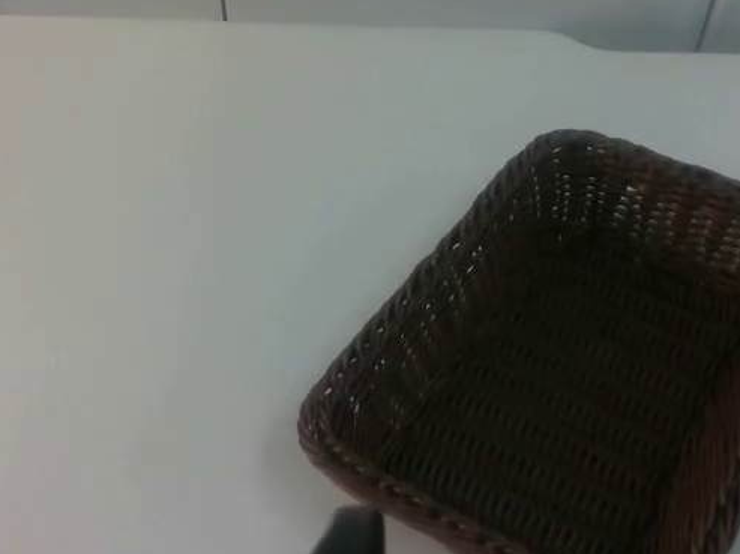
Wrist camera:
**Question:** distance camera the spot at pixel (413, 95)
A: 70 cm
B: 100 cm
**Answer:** A: 70 cm

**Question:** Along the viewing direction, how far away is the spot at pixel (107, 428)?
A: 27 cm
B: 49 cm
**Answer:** B: 49 cm

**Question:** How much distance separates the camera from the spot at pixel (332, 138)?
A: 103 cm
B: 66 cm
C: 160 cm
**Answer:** B: 66 cm

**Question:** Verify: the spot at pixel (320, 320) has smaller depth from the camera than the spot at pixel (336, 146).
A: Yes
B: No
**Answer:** A: Yes

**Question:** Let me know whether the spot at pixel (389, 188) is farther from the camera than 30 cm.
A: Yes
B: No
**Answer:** A: Yes

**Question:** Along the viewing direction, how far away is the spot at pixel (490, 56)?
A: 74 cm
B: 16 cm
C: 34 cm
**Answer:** A: 74 cm

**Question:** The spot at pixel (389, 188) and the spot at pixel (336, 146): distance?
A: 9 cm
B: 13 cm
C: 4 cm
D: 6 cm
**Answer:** D: 6 cm

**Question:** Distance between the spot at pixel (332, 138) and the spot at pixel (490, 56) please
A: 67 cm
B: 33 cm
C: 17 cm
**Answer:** C: 17 cm

